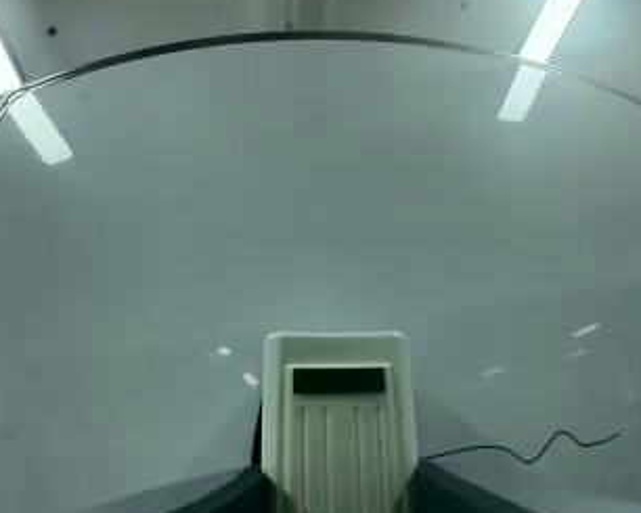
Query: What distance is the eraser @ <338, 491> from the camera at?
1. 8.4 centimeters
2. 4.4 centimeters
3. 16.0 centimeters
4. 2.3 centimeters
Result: 1.
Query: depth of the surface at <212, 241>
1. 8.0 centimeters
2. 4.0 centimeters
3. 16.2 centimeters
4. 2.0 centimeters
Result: 3.
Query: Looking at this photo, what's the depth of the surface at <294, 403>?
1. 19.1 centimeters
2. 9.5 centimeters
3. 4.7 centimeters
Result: 2.
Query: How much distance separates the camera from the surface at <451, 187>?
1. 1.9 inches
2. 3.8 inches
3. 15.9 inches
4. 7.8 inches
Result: 4.
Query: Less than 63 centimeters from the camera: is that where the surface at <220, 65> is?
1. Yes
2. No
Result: 1.
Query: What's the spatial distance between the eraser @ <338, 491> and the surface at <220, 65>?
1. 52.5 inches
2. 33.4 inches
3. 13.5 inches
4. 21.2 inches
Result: 3.
